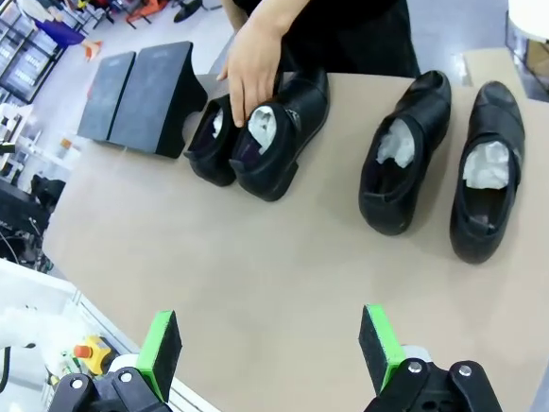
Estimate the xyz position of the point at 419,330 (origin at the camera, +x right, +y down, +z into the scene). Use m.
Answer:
(0.177, 0.150, 0.374)

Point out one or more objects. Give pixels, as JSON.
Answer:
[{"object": "shoes", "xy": [404, 163]}]

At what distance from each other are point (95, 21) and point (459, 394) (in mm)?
6212

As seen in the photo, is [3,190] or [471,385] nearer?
[471,385]

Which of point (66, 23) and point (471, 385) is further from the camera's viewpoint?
point (66, 23)

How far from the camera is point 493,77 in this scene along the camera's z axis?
117.9 centimetres

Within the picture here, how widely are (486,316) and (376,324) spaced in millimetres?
313

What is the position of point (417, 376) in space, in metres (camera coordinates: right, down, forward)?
(0.046, 0.054, 0.094)

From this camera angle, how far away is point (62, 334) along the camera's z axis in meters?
0.759

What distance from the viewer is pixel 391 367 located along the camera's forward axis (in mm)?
103

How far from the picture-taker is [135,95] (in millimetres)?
733

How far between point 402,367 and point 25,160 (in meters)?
4.858

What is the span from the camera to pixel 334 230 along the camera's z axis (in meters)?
0.480

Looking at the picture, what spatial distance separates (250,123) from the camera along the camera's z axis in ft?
1.683

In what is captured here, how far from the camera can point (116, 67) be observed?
32.06 inches

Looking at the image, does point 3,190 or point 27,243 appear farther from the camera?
point 27,243

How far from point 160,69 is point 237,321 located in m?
0.555

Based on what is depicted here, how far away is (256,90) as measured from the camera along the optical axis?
19.66 inches
